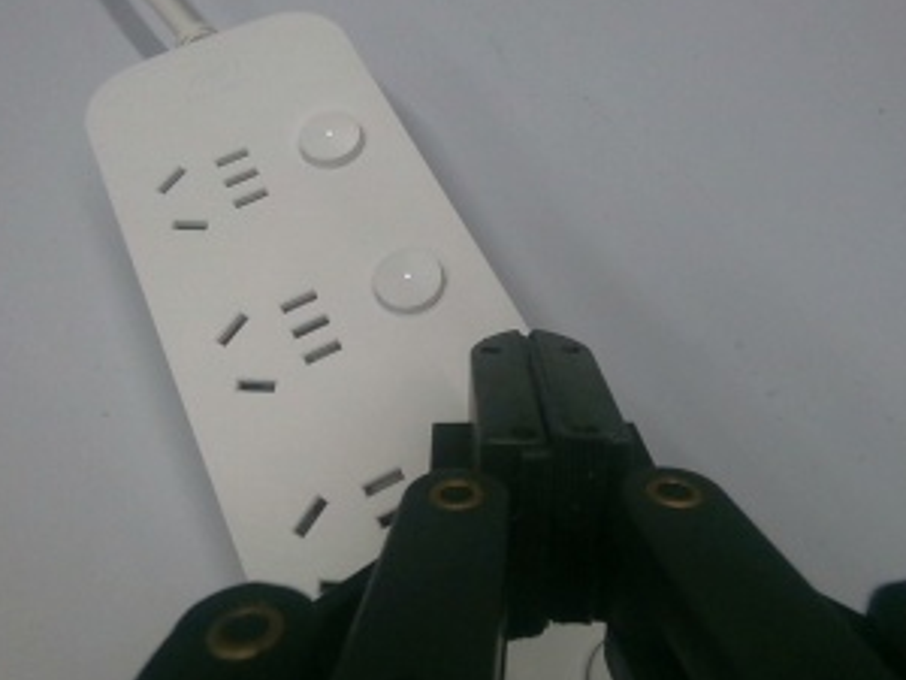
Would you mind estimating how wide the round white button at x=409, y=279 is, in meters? about 0.014 m
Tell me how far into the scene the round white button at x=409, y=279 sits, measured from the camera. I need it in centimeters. about 13.5 cm
